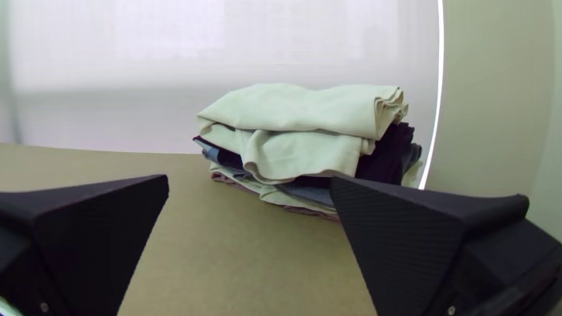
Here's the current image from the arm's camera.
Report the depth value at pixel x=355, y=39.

approx. 0.575m

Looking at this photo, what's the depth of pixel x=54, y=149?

approx. 0.500m

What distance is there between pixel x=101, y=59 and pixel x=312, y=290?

approx. 0.653m

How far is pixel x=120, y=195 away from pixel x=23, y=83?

approx. 0.846m

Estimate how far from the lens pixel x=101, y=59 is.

approx. 0.509m

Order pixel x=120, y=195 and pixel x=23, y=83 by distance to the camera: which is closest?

pixel x=120, y=195

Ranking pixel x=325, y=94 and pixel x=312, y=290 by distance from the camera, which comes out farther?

pixel x=325, y=94

